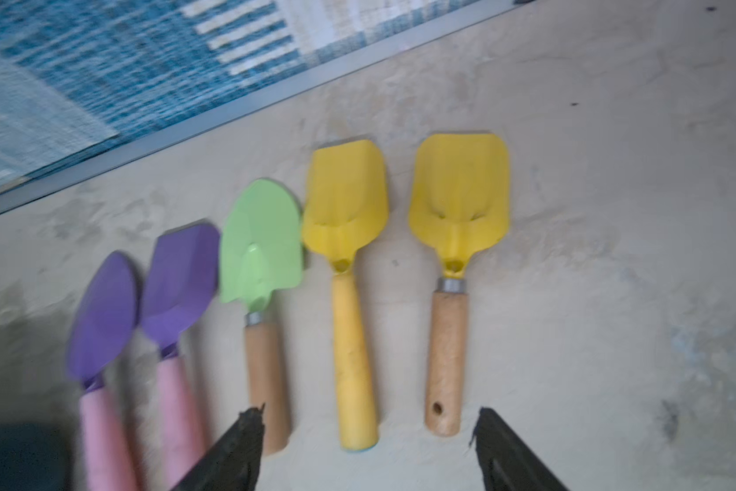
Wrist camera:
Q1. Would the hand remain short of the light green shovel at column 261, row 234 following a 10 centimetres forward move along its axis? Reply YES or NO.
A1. YES.

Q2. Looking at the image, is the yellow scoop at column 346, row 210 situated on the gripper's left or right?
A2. Left.

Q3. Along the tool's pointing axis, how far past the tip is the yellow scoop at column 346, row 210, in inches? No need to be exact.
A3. 5 inches.

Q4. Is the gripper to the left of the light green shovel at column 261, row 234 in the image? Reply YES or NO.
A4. NO.

